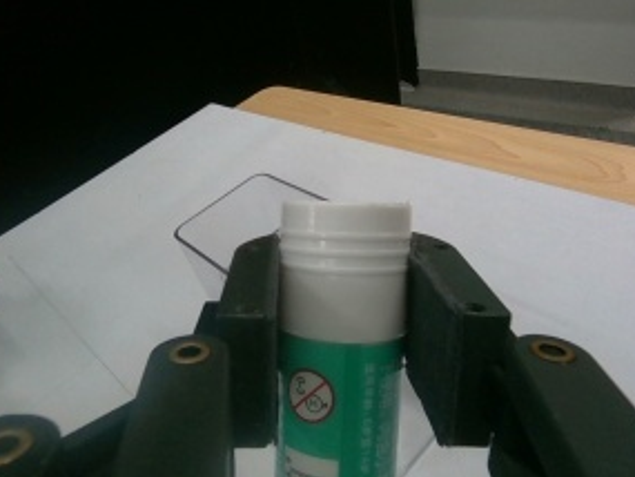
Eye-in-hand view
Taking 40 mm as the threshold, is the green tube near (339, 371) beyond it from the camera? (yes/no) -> Yes
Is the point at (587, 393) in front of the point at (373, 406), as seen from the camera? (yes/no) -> Yes
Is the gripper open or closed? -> Partly open, closed around an object
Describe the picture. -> A black gripper holds a white and green cylindrical container above a white sheet with a black rounded outline, on a light wooden surface.
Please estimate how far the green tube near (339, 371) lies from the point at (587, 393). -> 38 mm
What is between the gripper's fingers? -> A white and green cylindrical container is between the gripper's fingers.
